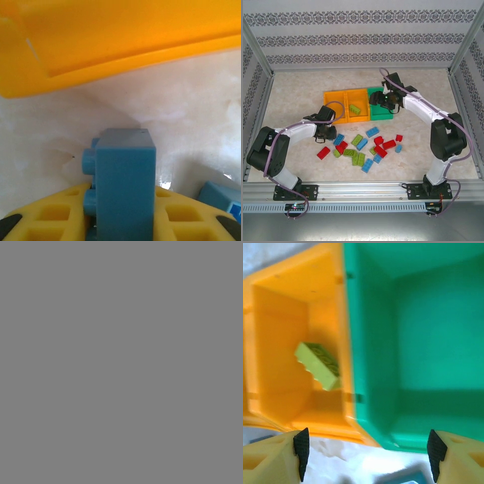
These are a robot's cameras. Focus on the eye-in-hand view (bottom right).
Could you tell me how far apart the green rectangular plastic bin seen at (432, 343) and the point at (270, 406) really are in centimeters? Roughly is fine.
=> About 17cm.
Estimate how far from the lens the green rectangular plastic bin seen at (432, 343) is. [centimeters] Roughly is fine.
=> I'd say 19cm.
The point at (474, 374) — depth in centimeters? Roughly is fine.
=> That's 17cm.
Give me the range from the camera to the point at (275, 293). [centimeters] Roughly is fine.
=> It's 22cm away.
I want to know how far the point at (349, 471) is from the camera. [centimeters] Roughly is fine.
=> I'd estimate 24cm.
